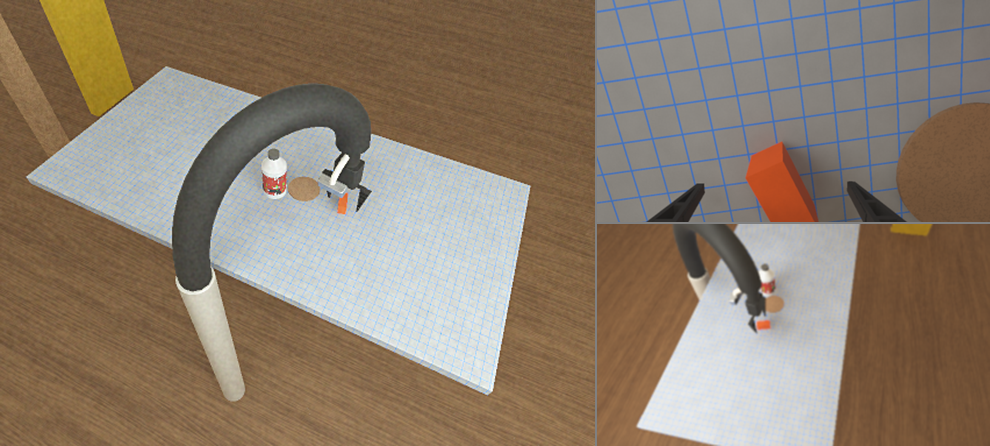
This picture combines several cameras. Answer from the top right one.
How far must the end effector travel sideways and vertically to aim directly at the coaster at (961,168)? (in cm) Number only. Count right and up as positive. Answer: 12.0, 0.2
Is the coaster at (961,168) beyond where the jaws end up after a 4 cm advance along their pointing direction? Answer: no
